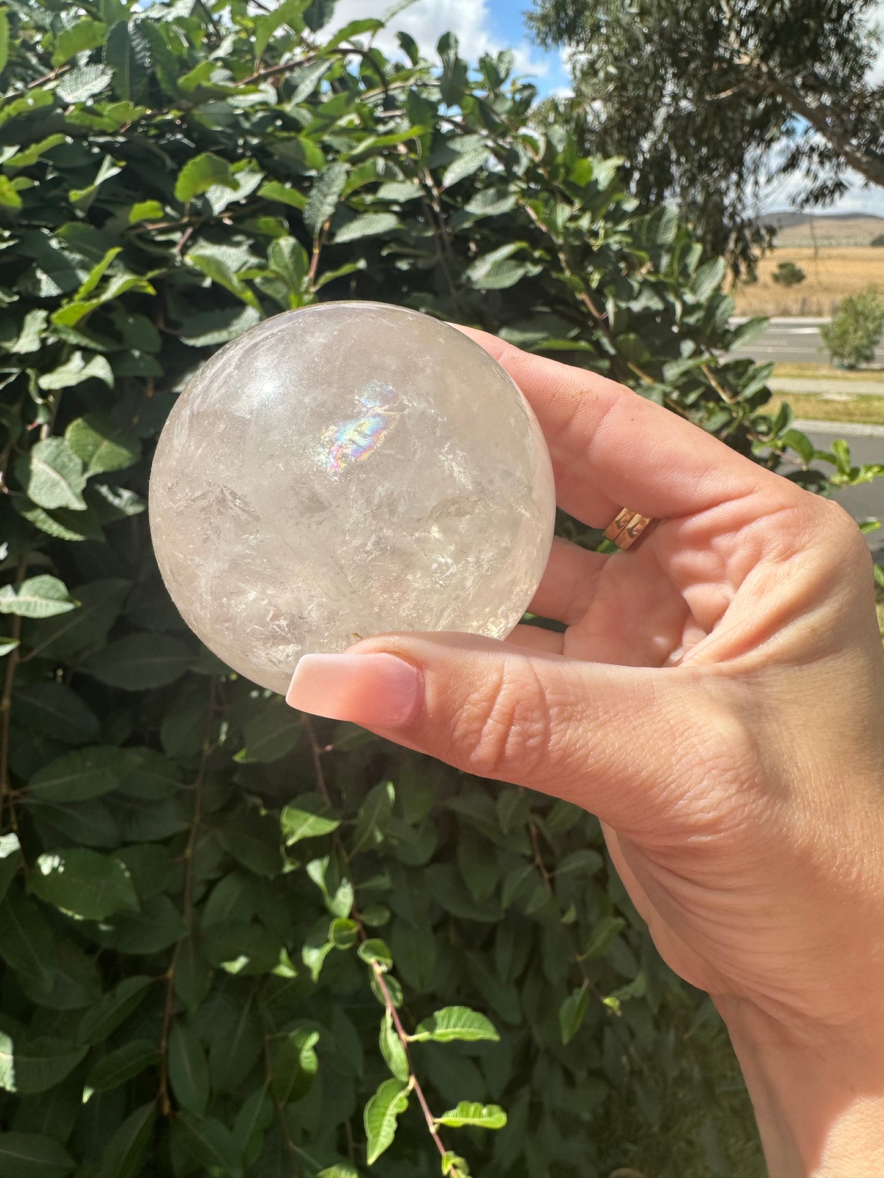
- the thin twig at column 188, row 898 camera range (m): 0.38
